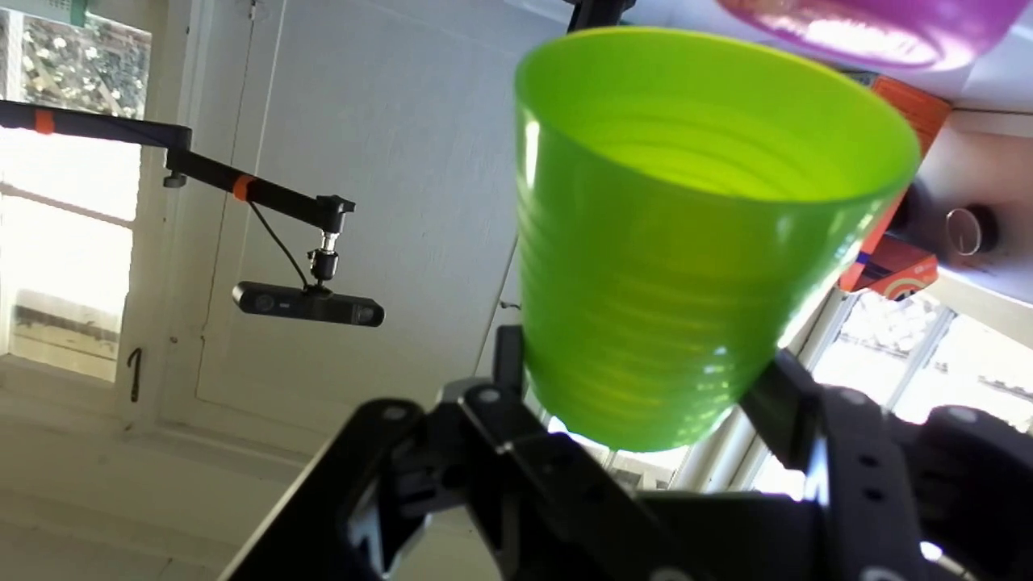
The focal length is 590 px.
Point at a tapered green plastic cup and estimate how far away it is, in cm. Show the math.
Pixel: (715, 162)
Endpoints: (716, 37), (721, 417)
Size in pixels = √((721 − 716)² + (417 − 37)²) = 380 px
True size ≈ 8.9 cm
Depth = focal length × true size ÷ size in pixels = 590 × 8.9 ÷ 380 = 13.8 cm
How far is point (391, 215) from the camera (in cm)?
135.9
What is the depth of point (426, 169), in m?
1.322
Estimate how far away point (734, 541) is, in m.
0.086
